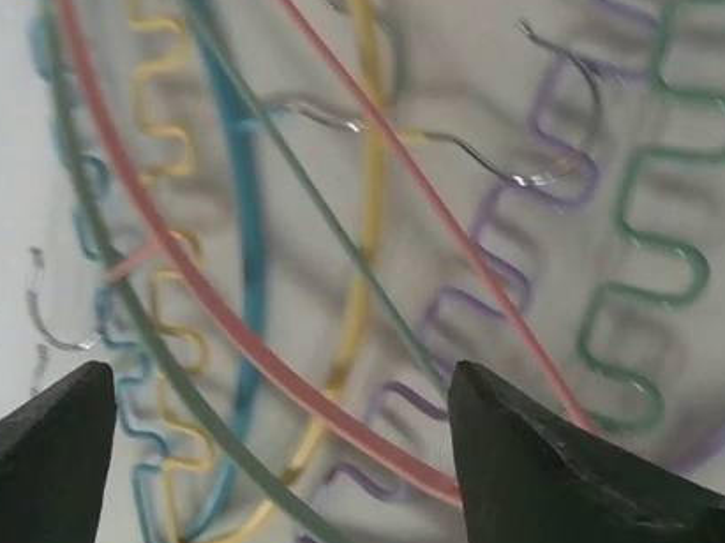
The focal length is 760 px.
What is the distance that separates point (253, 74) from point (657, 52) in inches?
6.37

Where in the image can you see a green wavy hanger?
(702,274)

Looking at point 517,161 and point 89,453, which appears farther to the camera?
point 517,161

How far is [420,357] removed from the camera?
314 millimetres

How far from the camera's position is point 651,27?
0.262 m

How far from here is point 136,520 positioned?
16.08 inches

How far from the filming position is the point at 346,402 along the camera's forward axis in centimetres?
33.6

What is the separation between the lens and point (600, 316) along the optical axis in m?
0.283

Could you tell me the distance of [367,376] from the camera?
32.9 centimetres

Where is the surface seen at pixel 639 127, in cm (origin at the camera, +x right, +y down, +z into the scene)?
(9.3, -4.9, 26.8)

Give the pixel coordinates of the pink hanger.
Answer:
(366, 438)

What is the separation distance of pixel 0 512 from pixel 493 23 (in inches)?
9.86

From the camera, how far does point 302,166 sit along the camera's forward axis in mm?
329

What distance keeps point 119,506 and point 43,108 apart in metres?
0.223

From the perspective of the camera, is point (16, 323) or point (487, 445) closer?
point (487, 445)

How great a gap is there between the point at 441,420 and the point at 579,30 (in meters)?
0.157

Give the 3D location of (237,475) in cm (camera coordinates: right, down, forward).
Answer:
(-6.2, 10.0, 36.9)

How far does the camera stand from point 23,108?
399 mm

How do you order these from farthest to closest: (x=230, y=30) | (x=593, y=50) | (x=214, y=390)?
(x=214, y=390)
(x=230, y=30)
(x=593, y=50)
